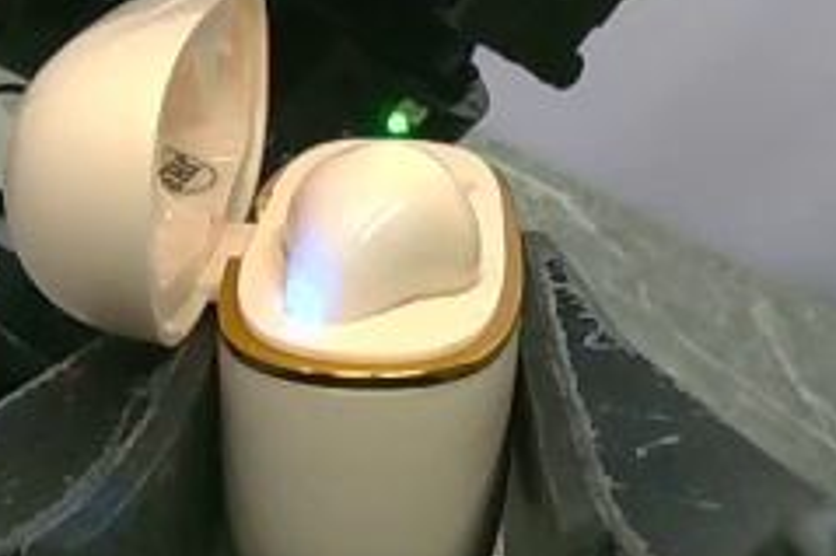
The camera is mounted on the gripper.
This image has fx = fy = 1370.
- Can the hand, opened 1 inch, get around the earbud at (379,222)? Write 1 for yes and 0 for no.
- 1
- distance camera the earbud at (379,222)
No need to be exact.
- 4 inches.
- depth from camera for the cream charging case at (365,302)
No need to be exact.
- 4 inches.
